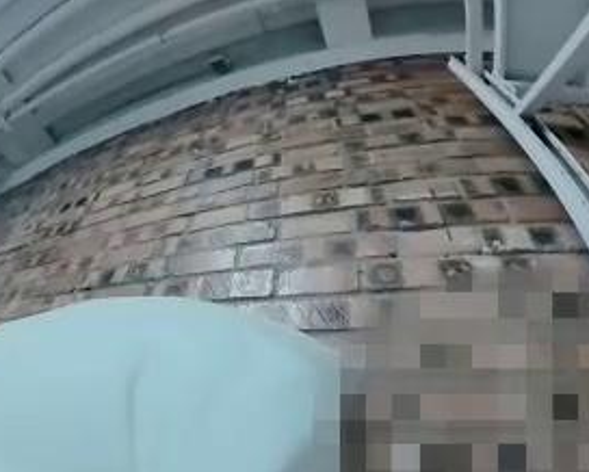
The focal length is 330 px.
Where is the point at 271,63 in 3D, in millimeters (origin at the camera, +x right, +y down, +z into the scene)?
(-59, -687, 1335)

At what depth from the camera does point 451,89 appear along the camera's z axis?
87.0 centimetres

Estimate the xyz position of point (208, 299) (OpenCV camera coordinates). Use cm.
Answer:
(-12.7, 9.4, 48.3)

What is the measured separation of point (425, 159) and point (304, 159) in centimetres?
23.5

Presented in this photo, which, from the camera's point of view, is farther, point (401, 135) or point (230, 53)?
point (230, 53)

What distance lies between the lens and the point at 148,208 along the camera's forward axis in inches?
28.82

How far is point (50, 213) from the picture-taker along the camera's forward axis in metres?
0.91

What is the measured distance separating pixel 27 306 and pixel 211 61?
1536 millimetres

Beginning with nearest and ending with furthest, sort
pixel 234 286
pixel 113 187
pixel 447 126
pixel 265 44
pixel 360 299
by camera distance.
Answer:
1. pixel 360 299
2. pixel 234 286
3. pixel 447 126
4. pixel 113 187
5. pixel 265 44

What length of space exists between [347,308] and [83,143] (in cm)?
148.8

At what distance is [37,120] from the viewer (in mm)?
1740

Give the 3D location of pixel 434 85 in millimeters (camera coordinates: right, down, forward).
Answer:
(376, -400, 901)

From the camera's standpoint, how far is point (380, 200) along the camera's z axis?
0.58 meters

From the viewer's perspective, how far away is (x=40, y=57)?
1.50 m

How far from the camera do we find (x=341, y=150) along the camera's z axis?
725 mm

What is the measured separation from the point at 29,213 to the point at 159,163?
0.60 meters

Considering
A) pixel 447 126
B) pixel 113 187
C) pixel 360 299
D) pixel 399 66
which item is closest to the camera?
pixel 360 299

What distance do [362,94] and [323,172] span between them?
0.38 meters

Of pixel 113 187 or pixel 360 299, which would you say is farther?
pixel 113 187

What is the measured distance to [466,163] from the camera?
624 millimetres

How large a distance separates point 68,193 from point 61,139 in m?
1.31

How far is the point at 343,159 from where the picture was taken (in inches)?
27.48

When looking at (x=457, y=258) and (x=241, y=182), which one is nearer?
(x=457, y=258)
